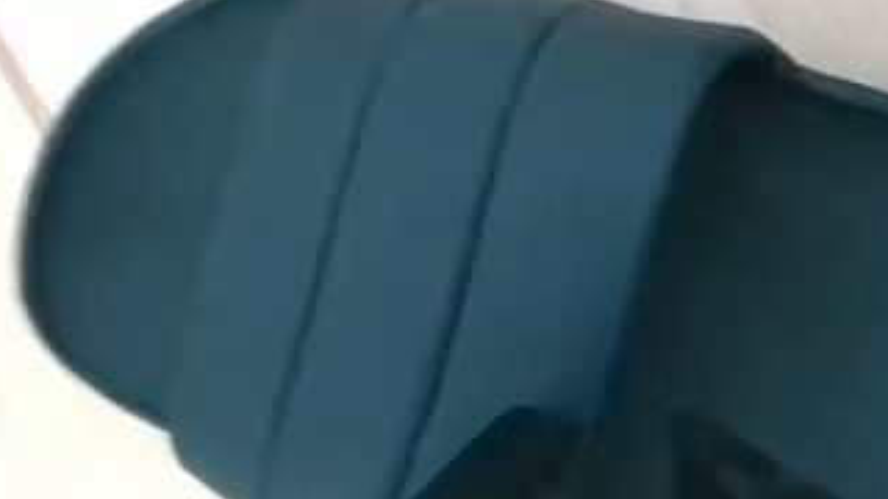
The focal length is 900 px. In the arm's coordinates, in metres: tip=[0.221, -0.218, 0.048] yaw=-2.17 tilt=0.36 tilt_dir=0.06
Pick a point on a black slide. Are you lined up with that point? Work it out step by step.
Black slide: pixel (742, 295)
Going straight down, the gripper lands at: (650, 382)
Gap right in the image ≈ 0.016 m
Gap up in the image ≈ 0.018 m
Image right, in the arm's axes = (cos(yaw), sin(yaw)) = (cos(-2.17), sin(-2.17)) = (-0.564, -0.826)
Image up, in the arm's axes = (-sin(yaw), cos(yaw)) = (0.826, -0.564)
Move = gap right × image right + gap up × image up = 0.016 × (-0.564, -0.826) + 0.018 × (0.826, -0.564) = (0.006, -0.023) m
Target = tip + move = (0.221, -0.218) + (0.006, -0.023) = (0.227, -0.241) m
Distance to move = √(0.006² + (-0.023)²) = 0.024 m
Lined up (within 0.02 m)? 0.024 ≥ 0.02, so no
